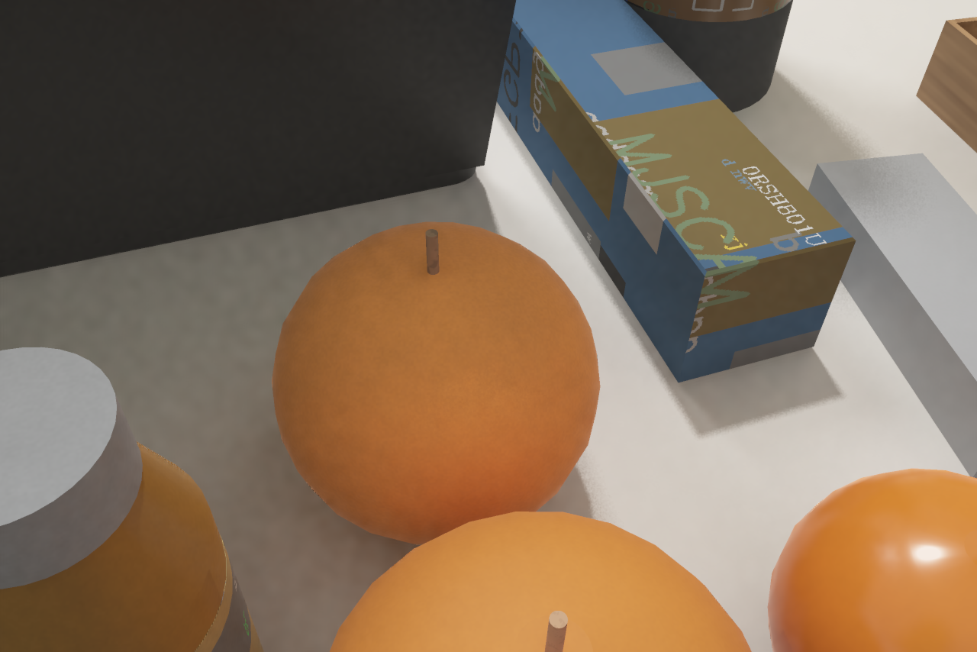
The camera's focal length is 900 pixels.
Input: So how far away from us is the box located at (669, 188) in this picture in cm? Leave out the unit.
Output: 25.3
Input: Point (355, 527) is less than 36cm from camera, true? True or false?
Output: true
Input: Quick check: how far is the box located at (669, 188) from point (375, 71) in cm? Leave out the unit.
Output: 9.1
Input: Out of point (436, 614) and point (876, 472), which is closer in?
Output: point (436, 614)
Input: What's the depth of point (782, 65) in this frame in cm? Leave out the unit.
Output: 38.6
